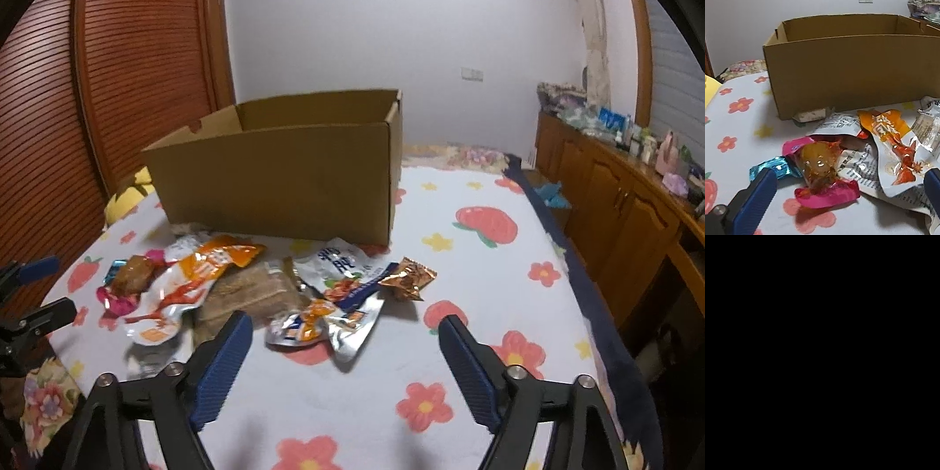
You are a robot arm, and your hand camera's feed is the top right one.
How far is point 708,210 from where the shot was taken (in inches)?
6.89

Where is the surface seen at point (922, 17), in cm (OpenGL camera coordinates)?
(109.6, 115.8, -170.7)

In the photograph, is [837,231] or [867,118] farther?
[867,118]

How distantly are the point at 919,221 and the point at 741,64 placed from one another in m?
1.47

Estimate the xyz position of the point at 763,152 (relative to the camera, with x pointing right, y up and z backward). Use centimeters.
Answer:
(-8.2, -4.7, -24.7)

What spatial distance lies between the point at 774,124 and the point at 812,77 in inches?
3.88

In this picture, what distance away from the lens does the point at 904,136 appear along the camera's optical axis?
0.699ft

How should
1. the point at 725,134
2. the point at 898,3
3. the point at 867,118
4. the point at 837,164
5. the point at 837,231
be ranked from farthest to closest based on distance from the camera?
the point at 898,3
the point at 725,134
the point at 867,118
the point at 837,164
the point at 837,231

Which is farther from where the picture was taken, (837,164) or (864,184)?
(837,164)

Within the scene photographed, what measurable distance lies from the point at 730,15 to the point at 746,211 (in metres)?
2.28

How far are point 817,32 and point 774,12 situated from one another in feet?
5.71

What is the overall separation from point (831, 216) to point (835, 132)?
102 millimetres

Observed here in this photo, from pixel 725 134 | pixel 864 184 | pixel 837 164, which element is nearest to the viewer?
pixel 864 184

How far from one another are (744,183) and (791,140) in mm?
90

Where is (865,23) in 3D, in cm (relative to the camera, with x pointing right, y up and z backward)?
(10.2, 24.1, -42.8)

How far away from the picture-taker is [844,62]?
247mm

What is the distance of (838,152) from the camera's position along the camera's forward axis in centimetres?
21.4

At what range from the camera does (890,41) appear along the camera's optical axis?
23.1cm

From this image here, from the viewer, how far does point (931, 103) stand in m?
0.27

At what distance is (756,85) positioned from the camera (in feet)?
1.37

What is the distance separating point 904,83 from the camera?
280 mm

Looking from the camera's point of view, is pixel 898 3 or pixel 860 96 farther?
pixel 898 3

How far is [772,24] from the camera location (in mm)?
1868
